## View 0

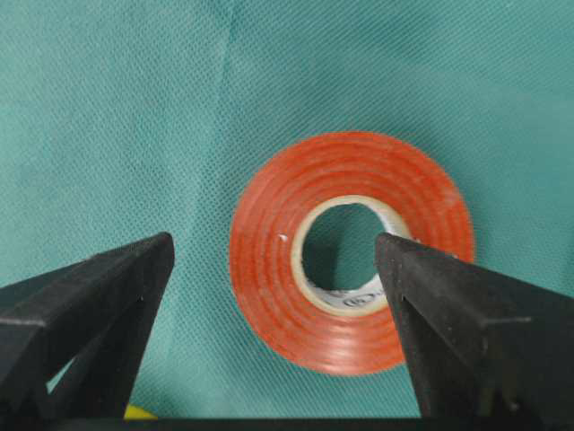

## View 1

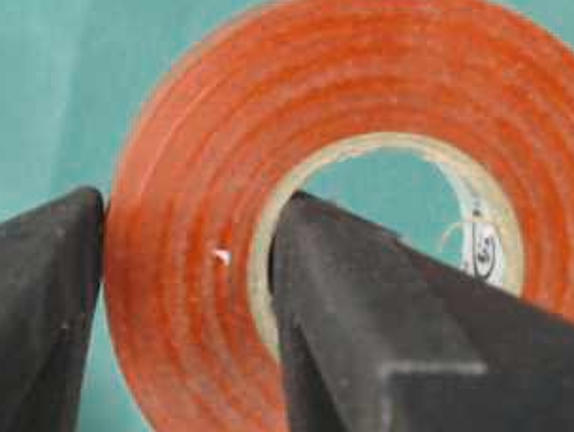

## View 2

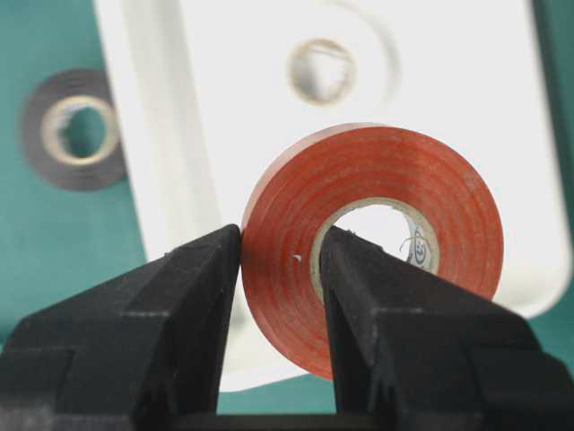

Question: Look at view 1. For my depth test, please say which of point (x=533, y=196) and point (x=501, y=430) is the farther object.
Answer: point (x=533, y=196)

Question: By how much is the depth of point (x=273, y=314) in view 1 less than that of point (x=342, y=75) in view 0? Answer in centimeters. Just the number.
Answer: 3.3

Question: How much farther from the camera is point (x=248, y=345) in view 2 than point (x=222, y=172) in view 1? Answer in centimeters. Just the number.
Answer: 18.0

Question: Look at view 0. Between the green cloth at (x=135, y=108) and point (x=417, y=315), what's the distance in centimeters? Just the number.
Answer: 10.7

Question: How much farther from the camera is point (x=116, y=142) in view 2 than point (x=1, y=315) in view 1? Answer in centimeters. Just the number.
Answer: 20.9

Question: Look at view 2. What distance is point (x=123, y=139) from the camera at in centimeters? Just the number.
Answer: 31.6

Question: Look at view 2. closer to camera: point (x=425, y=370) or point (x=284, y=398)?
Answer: point (x=425, y=370)

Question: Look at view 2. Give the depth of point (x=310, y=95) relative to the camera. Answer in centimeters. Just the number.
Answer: 32.3

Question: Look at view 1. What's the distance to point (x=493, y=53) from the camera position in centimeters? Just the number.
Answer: 14.5

